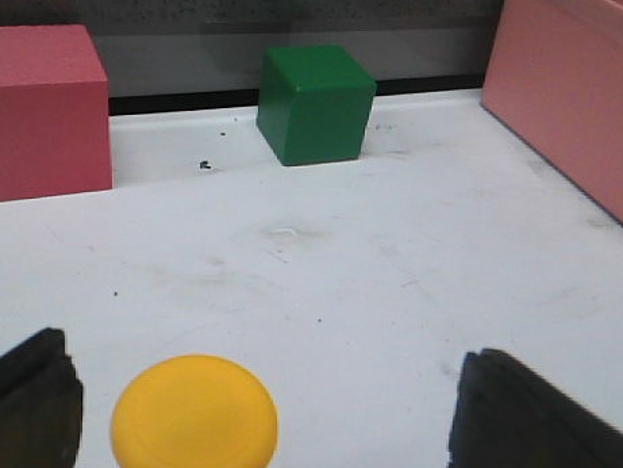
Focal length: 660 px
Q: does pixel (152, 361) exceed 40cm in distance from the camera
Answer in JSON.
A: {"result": false}
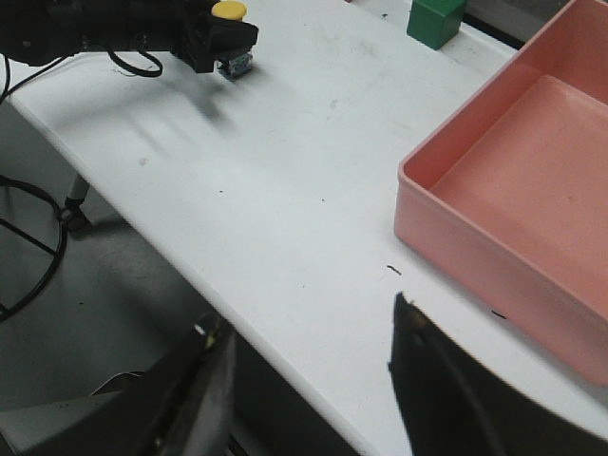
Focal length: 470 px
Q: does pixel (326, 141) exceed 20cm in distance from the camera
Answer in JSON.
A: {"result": true}
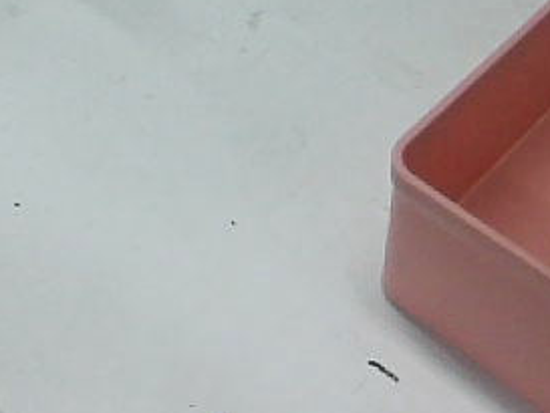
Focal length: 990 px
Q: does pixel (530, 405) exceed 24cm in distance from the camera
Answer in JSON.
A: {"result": true}
